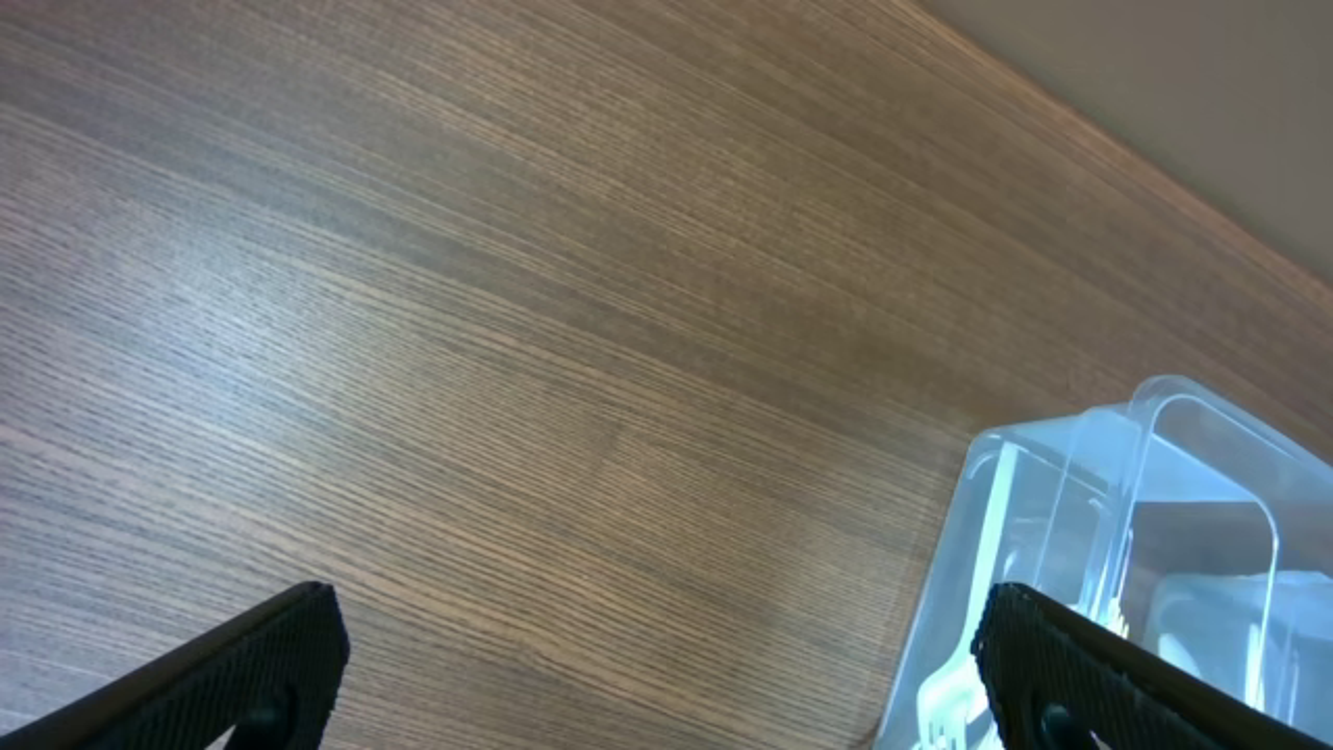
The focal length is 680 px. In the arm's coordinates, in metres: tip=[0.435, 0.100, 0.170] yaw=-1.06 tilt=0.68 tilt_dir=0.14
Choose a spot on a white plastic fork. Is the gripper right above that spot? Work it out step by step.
White plastic fork: pixel (950, 688)
Spot straight below the gripper: (534, 537)
Offset right in the image ~ 0.193 m
Offset up in the image ~ -0.070 m
Image right, in the arm's axes = (cos(yaw), sin(yaw)) = (cos(-1.06), sin(-1.06)) = (0.489, -0.872)
Image up, in the arm's axes = (-sin(yaw), cos(yaw)) = (0.872, 0.489)
Move = offset right * image right + offset up * image up = 0.193 * (0.489, -0.872) + (-0.070) * (0.872, 0.489) = (0.033, -0.203) m
Target = tip + move = (0.435, 0.100) + (0.033, -0.203) = (0.468, -0.103) m
Distance to move = sqrt(0.033**2 + (-0.203)**2) = 0.206 m
Lined up (within 0.02 m)? 0.206 >= 0.02, so no
